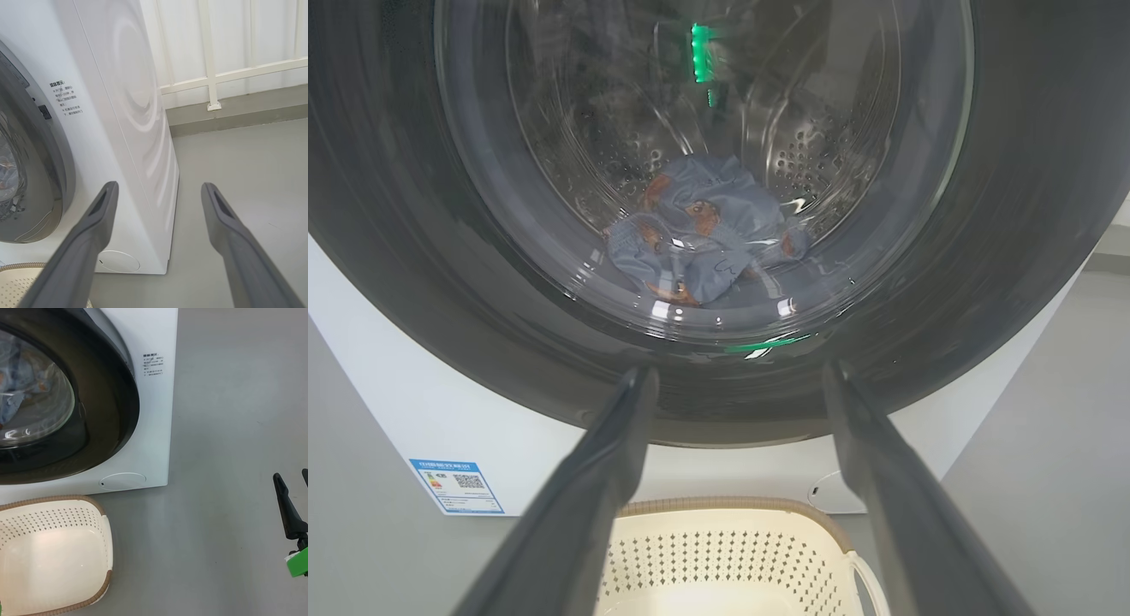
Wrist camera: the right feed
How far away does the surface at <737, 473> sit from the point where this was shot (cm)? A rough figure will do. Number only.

42

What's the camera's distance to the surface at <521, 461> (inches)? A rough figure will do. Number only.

16

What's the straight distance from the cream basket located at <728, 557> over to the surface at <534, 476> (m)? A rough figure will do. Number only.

0.20

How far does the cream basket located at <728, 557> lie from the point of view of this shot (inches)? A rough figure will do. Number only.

16

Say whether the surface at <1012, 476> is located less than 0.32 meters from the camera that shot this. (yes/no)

No.

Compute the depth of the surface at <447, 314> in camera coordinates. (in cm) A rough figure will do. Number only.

27

